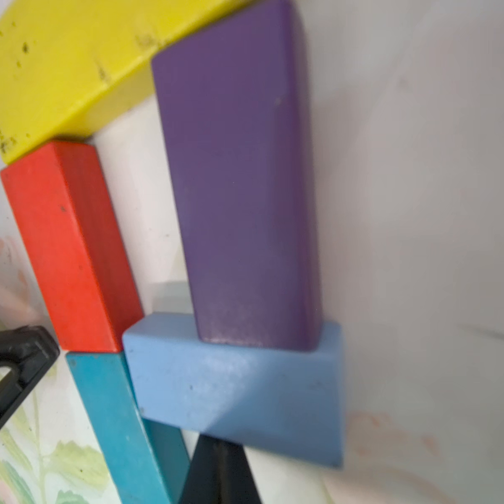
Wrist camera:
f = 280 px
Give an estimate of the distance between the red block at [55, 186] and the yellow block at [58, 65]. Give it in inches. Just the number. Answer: 1.1
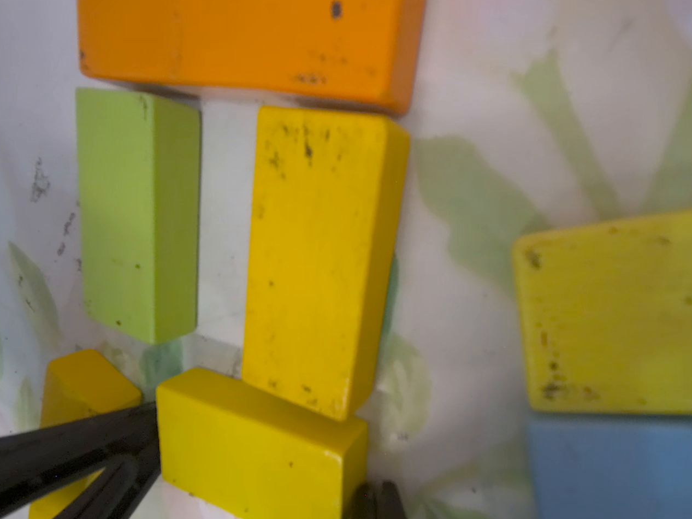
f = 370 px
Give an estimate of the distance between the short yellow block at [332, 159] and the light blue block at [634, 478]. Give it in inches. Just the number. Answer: 2.9
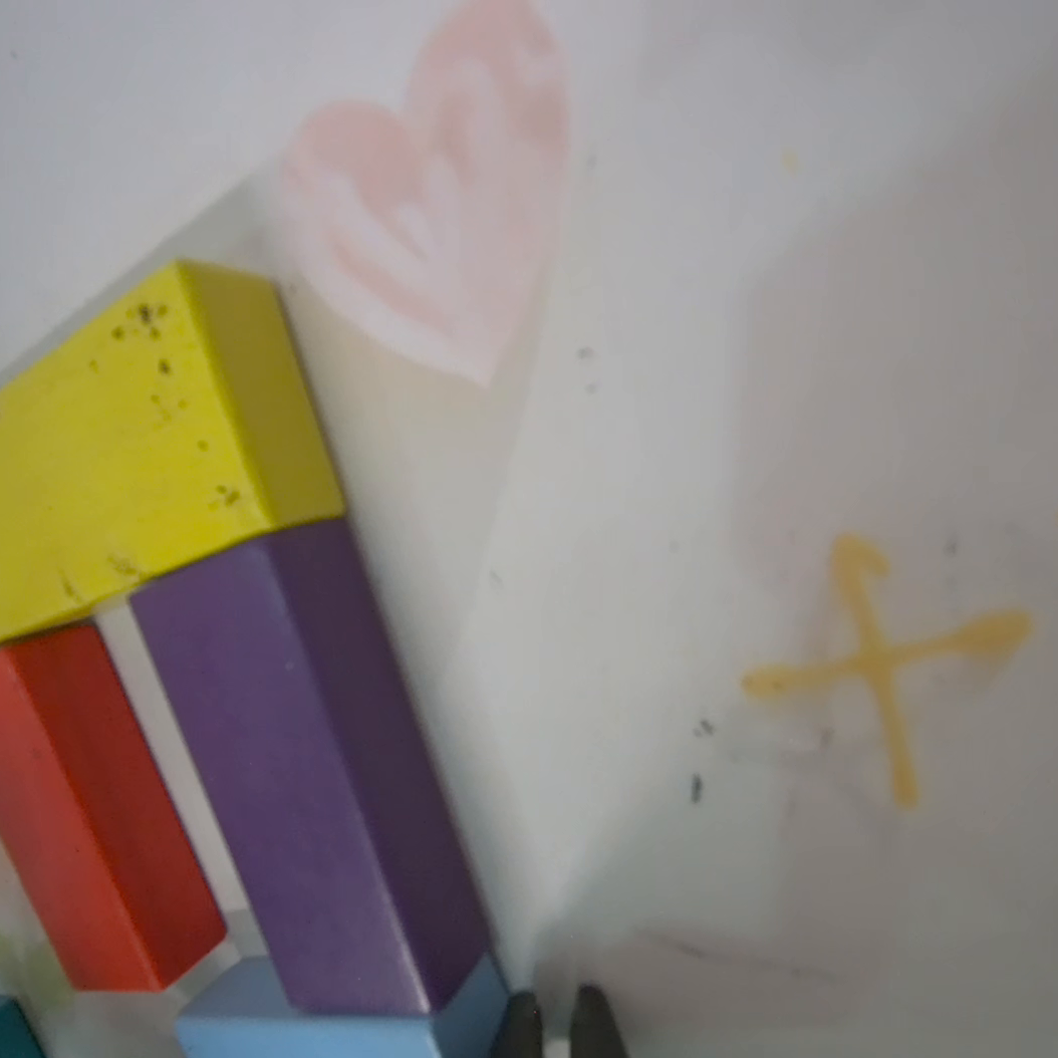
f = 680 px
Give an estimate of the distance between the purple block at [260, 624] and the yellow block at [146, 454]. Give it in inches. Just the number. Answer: 0.9
